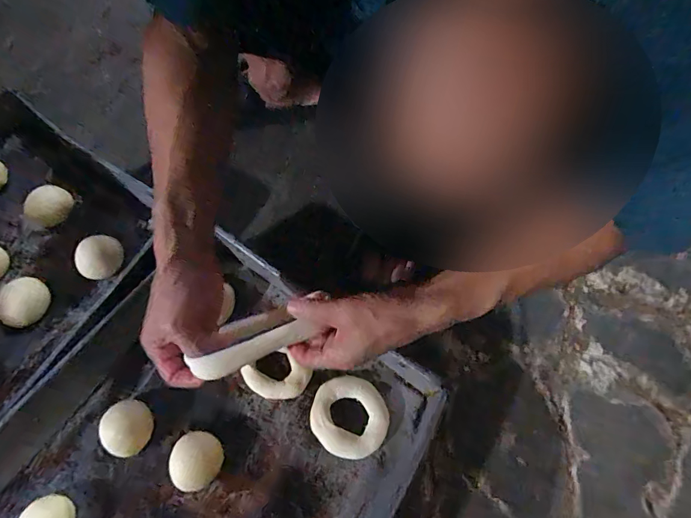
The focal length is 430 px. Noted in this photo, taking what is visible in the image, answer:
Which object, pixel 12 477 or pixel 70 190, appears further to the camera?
pixel 70 190

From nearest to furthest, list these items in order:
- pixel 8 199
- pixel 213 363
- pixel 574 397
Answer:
pixel 213 363, pixel 574 397, pixel 8 199

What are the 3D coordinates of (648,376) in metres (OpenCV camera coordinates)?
(0.388, 0.151, 0.553)

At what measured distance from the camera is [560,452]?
1.673ft

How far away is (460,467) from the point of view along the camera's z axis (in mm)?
498

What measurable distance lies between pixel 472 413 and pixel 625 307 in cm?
26.7

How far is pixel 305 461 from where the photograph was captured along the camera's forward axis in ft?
1.61

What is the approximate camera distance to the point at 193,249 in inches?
15.32

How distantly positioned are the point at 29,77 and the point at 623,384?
101.1 centimetres

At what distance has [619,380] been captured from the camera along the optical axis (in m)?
0.55

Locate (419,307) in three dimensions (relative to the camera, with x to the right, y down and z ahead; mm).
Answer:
(63, 41, 366)

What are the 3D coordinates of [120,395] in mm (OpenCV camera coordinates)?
(-275, 166, 525)

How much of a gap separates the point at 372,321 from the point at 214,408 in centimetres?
25.9

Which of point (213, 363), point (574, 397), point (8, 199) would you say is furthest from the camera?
point (8, 199)

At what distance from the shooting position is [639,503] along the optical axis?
49.4cm

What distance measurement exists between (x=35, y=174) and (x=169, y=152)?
366mm

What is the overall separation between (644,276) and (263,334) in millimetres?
553

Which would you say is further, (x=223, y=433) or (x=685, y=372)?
(x=685, y=372)

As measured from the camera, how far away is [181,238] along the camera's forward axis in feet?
1.26

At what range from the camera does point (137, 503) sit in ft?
1.53

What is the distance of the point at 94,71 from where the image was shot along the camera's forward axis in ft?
2.48

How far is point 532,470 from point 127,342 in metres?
0.50

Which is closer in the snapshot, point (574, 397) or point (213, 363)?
point (213, 363)
